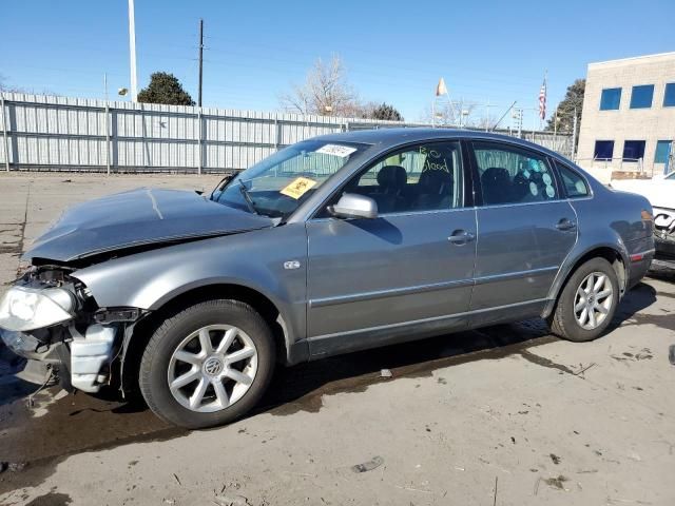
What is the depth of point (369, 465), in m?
2.908
